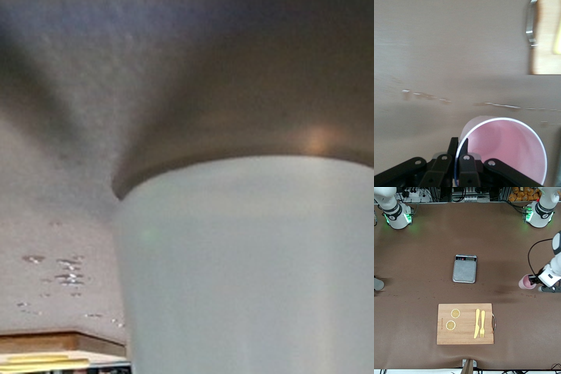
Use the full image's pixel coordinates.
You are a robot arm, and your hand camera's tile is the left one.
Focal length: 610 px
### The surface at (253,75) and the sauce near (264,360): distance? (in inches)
Just about 2.3 in.

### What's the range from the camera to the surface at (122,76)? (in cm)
Roughly 8.7 cm from the viewpoint.

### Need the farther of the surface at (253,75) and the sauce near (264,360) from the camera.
It's the sauce near (264,360).

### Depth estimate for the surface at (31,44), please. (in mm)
Its depth is about 80 mm.

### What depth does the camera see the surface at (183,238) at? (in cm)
Its depth is about 12.2 cm.

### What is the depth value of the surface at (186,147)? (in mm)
The depth is 115 mm.

